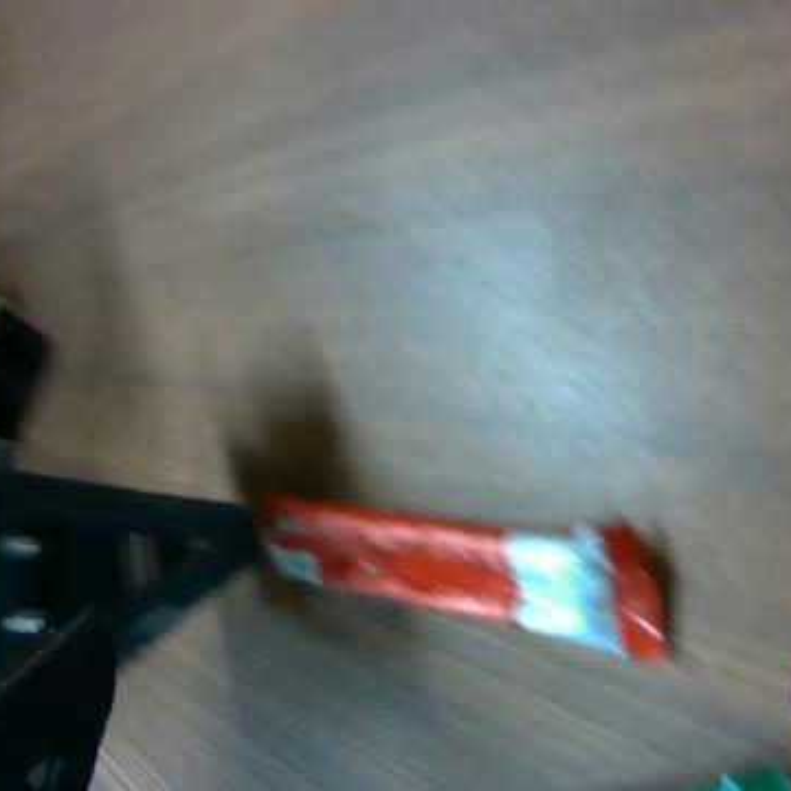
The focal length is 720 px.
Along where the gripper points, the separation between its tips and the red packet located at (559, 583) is 2.4 in.
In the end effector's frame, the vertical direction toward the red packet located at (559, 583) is down.
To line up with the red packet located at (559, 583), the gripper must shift right.
